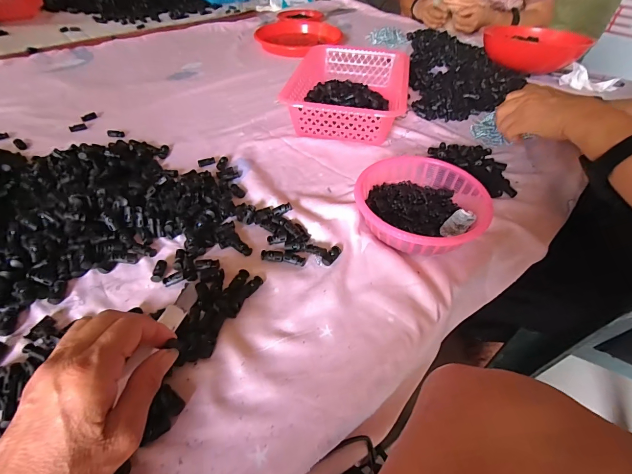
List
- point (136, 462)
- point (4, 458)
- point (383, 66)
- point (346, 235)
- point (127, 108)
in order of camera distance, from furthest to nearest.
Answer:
point (383, 66), point (127, 108), point (346, 235), point (136, 462), point (4, 458)

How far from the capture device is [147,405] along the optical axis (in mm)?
222

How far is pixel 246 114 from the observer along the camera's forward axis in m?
0.64

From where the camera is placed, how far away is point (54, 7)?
1.02 metres

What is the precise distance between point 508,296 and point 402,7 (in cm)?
112.4

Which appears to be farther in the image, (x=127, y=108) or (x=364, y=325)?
(x=127, y=108)

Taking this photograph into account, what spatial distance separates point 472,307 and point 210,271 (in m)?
0.37

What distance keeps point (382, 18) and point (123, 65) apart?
827 mm

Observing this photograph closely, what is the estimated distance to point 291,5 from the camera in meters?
1.13

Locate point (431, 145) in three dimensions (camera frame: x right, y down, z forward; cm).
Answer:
(20.7, -16.4, 58.1)

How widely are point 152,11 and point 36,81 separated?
1.700 ft

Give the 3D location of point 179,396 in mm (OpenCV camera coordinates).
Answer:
(-123, 144, 293)

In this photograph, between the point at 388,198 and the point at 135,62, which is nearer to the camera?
the point at 388,198

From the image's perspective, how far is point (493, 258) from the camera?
436 mm

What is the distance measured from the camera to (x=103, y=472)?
0.19 meters

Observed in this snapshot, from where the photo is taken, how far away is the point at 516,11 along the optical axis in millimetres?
972

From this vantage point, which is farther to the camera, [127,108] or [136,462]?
[127,108]

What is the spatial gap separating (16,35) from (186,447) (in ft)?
3.82

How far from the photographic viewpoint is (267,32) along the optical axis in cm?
92.7

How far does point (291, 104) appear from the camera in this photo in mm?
548

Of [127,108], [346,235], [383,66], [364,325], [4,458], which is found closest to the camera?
[4,458]

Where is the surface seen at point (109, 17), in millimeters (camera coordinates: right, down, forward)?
(-635, -675, 1002)

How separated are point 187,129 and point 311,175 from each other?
0.26 m
